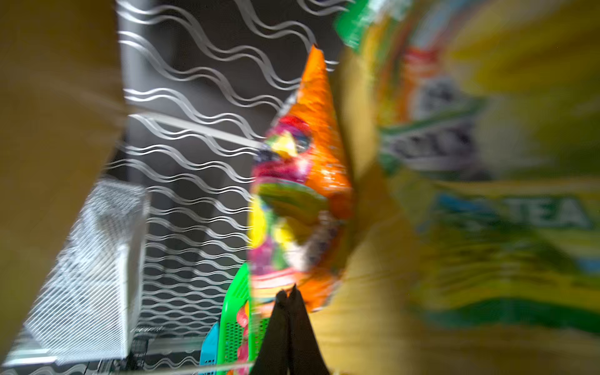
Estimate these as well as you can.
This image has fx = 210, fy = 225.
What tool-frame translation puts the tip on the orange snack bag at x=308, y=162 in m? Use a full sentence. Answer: For the tool tip to get to the orange snack bag at x=308, y=162, move it 0.012 metres to the right, 0.044 metres up and 0.046 metres forward.
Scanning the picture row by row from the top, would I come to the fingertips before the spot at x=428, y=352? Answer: Yes.
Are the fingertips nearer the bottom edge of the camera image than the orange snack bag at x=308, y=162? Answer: Yes.
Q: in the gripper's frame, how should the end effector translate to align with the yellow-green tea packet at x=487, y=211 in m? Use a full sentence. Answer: The planar move that aligns the end effector with the yellow-green tea packet at x=487, y=211 is 0.047 metres to the right and 0.060 metres up.
